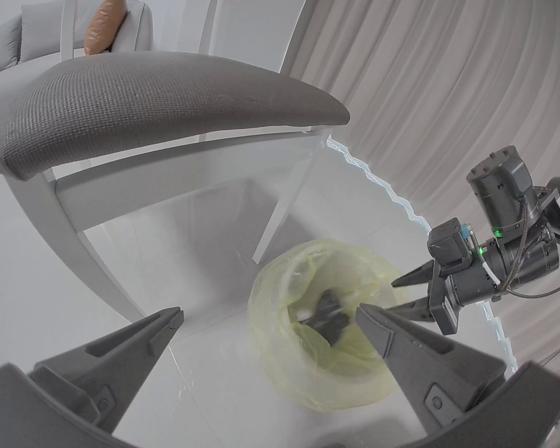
Q: closer to camera: the point at 377,282 or the point at 300,220?
A: the point at 377,282
Q: camera to the point at 165,235 distance pls
A: 491 mm
Q: Estimate how far from the lens the point at 274,193 is.
A: 788 mm
Q: From the camera, how far is the point at 225,188?
A: 708 mm
Q: Give me the range from the camera to the point at 112,261.
A: 382 mm
